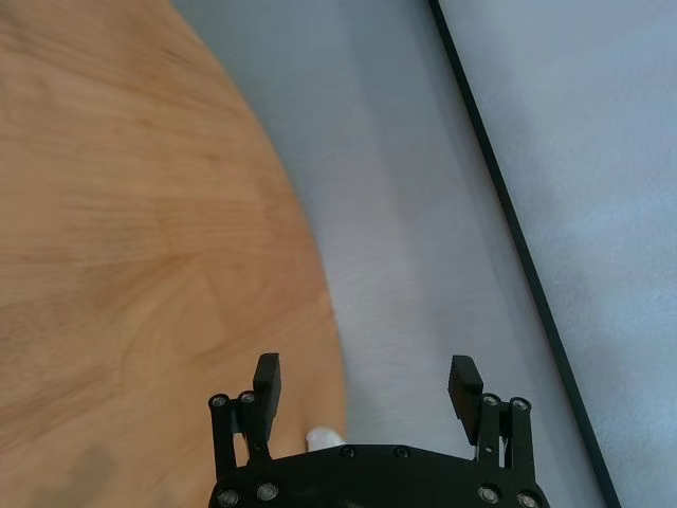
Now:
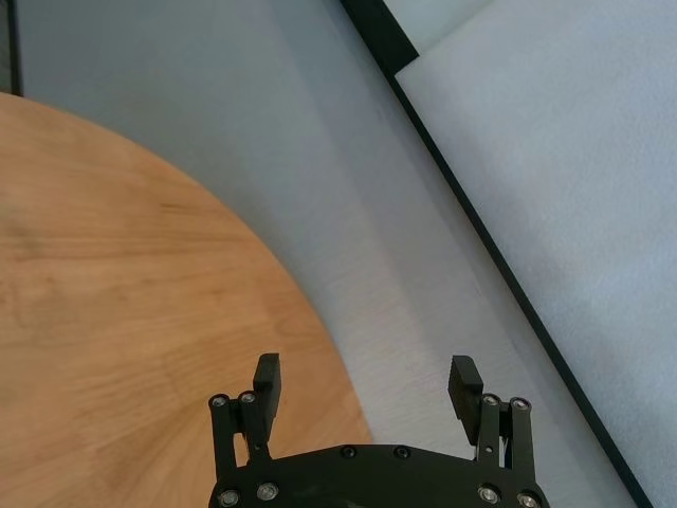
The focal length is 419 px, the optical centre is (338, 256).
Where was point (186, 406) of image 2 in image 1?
[174, 256]
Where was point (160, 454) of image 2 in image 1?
[146, 291]
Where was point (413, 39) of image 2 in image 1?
out of view
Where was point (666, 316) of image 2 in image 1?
[644, 257]
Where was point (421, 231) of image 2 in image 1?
[424, 144]
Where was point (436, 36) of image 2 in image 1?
out of view
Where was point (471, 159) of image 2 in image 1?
[491, 76]
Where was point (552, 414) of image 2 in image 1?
[517, 334]
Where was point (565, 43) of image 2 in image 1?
out of view
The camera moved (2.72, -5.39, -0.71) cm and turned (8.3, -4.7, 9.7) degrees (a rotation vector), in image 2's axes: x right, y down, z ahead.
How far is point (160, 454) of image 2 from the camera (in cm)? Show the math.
In image 1: (146, 291)
Lens distortion: small
Corrected for the turn = (146, 291) rotated by (-8.3, 4.7, -9.7) degrees = (195, 380)
Disparity in y = 380 − 454 = -74 px
Pixels from centre = 380 − 256 = 124 px
Depth = (focal length × move down − pixels from centre × move ahead) / disparity = (419 × (-5.39) − 124 × (-0.71)) / (-74) = (-2258.41 − (-88.04)) / (-74) = -2170.37 / (-74) = 29.3 cm
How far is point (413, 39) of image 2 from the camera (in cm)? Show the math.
In image 1: out of view, so can't triangulate
Estimated depth ≈ 61.8 cm
